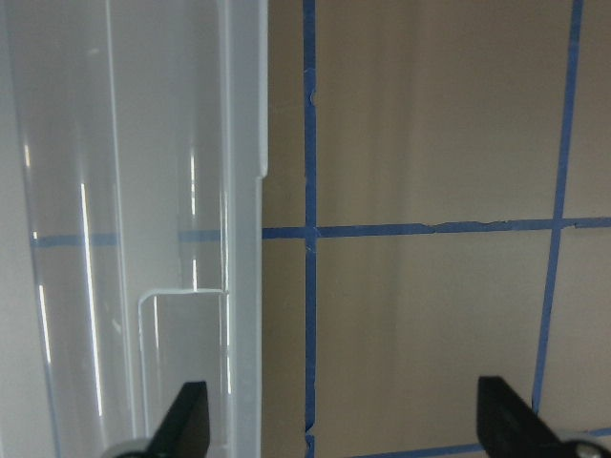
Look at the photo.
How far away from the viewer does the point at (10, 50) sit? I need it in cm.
Estimated at 33.0 centimeters.
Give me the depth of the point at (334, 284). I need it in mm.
About 407 millimeters.
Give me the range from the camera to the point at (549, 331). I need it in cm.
Maybe 45.1 centimeters.
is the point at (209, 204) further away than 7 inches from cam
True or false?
true
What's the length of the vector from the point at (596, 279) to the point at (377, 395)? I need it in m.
Somewhere around 0.249 meters.
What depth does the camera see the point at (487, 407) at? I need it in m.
Roughly 0.137 meters from the viewpoint.
